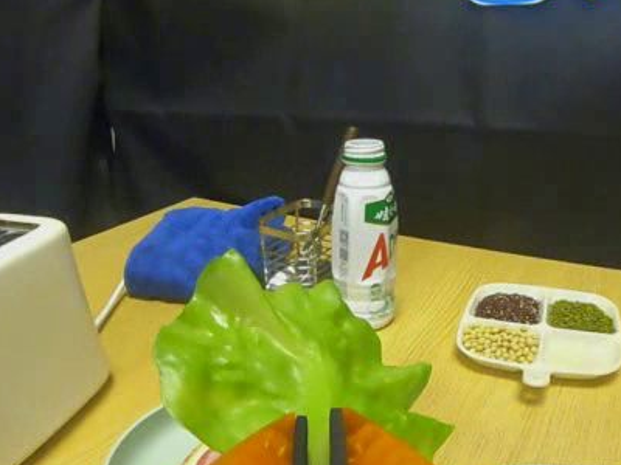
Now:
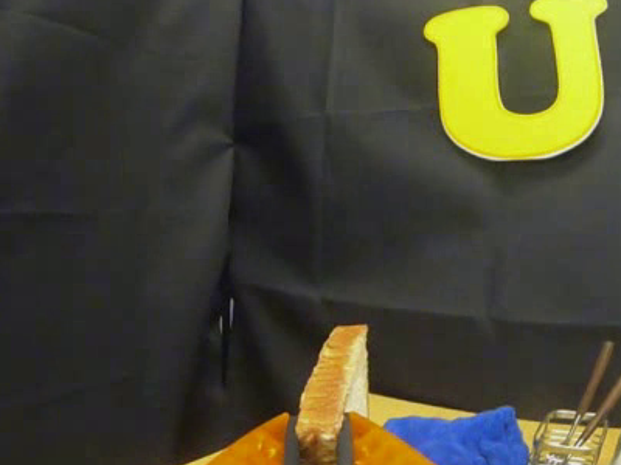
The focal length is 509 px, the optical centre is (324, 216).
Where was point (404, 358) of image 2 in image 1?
[224, 163]
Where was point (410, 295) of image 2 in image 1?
[231, 101]
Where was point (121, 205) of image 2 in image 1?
out of view
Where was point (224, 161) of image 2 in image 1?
[92, 6]
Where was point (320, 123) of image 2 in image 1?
out of view
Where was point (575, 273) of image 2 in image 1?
[364, 74]
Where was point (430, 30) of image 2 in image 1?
out of view
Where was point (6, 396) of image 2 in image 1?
out of view
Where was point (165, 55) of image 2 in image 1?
out of view
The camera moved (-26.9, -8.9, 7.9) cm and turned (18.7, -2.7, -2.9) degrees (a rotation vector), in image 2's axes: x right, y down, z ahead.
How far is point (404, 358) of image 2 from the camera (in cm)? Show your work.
In image 1: (224, 163)
Lens distortion: too large to triangulate
Depth by eye ≈ 85.4 cm
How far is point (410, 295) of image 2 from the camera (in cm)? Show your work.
In image 1: (231, 101)
Lens distortion: too large to triangulate
Depth by eye ≈ 85.7 cm
